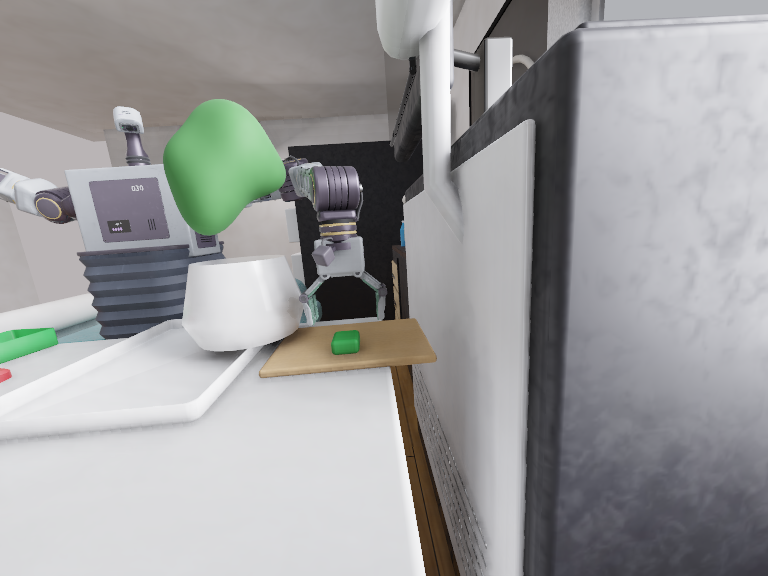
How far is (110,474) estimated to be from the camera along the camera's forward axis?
307 mm

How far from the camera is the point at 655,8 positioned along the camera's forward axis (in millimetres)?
902

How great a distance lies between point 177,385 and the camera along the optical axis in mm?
483

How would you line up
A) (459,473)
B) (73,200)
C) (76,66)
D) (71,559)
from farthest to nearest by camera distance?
1. (76,66)
2. (73,200)
3. (459,473)
4. (71,559)

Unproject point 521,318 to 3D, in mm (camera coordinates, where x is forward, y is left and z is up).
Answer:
(379, -176, -39)

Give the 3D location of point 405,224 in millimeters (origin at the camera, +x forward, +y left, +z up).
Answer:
(1416, -103, 304)

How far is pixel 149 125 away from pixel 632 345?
20.637 feet

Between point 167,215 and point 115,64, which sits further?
point 115,64

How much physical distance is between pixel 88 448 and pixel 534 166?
62.0cm

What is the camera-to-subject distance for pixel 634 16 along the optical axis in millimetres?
970

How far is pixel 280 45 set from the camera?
2.87 m

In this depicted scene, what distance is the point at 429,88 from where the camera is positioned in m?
0.54

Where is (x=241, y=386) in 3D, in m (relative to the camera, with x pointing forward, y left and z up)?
(0.470, 0.227, -0.157)

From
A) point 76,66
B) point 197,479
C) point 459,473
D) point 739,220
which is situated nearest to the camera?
point 197,479

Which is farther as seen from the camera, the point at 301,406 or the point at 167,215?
the point at 167,215

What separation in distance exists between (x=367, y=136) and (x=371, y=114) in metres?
0.33

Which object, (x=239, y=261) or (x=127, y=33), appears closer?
(x=239, y=261)

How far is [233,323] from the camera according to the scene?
1.716ft

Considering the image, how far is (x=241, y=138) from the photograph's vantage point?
1.602 ft

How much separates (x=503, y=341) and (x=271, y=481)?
33.8cm

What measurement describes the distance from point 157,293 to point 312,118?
15.406 ft

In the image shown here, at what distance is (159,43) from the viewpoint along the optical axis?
2.72 m

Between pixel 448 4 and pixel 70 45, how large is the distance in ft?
13.20
